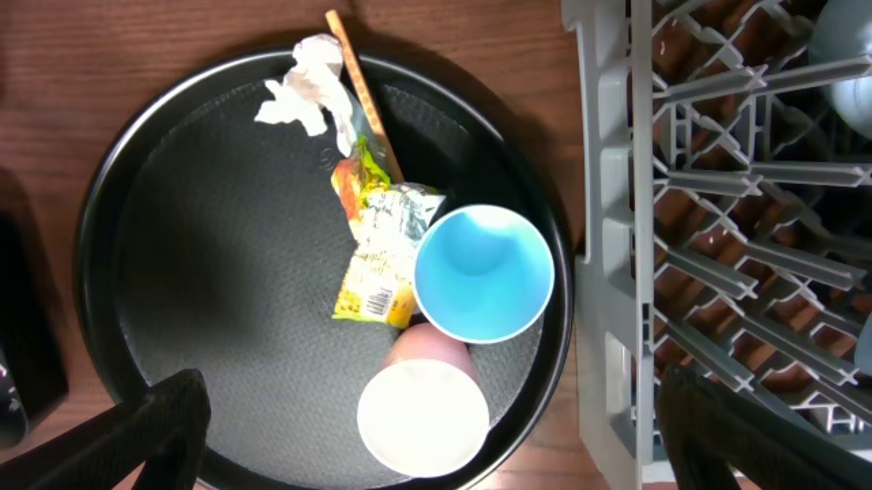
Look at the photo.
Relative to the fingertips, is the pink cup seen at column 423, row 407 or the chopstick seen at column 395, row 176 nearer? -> the pink cup
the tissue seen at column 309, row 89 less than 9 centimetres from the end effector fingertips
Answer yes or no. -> no
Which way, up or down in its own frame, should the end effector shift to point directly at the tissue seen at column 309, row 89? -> up
